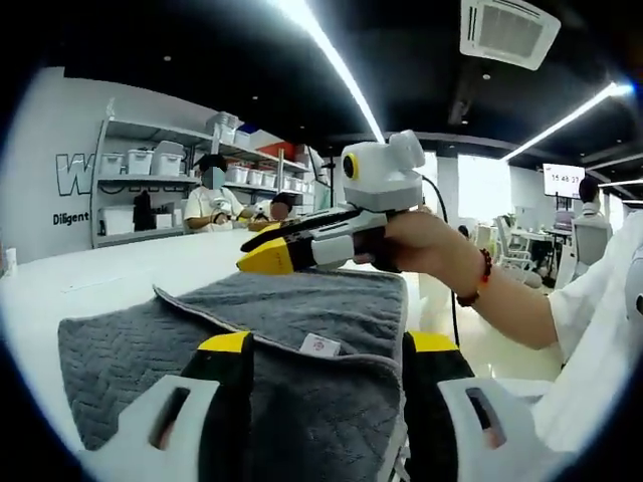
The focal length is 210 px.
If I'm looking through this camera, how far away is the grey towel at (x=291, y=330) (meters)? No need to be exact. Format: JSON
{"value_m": 0.23}
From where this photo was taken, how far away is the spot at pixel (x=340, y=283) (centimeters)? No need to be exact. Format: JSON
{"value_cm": 38}
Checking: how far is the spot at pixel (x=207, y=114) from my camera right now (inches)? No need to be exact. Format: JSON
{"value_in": 100}
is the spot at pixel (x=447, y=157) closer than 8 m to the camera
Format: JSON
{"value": true}
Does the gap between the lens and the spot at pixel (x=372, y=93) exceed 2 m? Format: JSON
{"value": true}
